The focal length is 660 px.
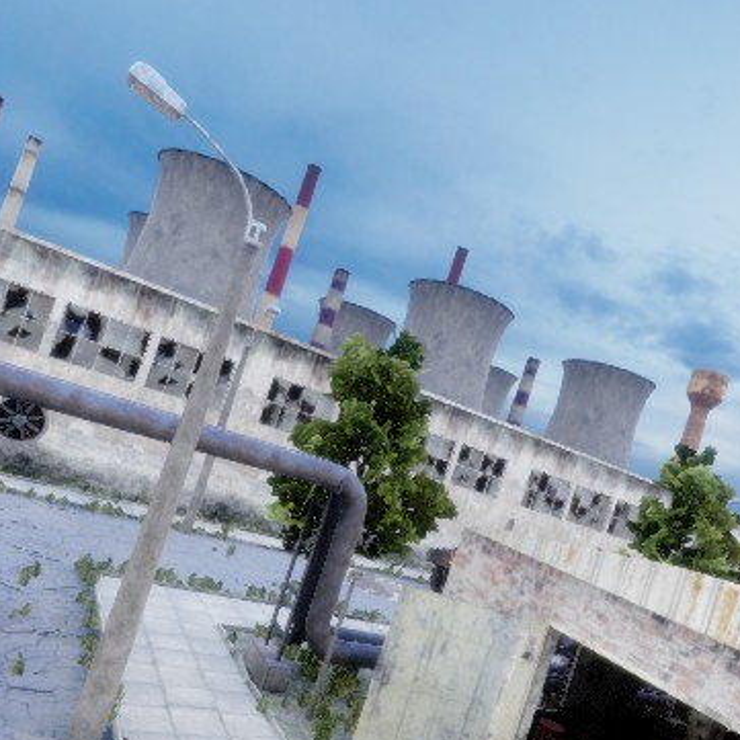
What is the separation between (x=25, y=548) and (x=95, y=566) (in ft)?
6.61

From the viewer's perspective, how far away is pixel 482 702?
10.9 m

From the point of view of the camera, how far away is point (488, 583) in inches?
514

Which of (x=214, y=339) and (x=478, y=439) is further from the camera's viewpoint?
(x=478, y=439)

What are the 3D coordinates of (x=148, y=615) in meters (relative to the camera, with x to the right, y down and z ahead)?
(-5.77, 6.61, 17.22)

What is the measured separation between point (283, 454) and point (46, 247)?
20783 millimetres

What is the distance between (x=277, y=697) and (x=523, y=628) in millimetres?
6434

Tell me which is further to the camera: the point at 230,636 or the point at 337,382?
the point at 337,382

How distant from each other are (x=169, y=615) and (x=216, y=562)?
7.47 meters

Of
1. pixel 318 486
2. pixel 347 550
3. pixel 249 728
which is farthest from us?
pixel 318 486

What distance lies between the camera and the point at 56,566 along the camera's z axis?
62.6 feet

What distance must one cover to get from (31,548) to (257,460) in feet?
33.2

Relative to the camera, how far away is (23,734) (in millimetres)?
10308

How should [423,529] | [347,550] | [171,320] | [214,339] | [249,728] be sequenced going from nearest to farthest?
1. [214,339]
2. [249,728]
3. [347,550]
4. [423,529]
5. [171,320]

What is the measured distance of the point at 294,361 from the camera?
3496cm

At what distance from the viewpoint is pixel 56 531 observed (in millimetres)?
22779

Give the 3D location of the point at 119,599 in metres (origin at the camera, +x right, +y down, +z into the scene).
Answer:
(-3.91, 3.70, 10.39)

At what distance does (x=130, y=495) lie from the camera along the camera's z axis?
31844mm

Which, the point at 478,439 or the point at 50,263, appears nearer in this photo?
the point at 50,263

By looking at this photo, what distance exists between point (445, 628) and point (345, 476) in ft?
16.6

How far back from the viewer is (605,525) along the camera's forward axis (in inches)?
1742

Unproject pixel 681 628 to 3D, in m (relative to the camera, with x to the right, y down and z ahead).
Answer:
(4.61, 3.84, 8.95)

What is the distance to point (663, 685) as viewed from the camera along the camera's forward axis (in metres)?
8.85
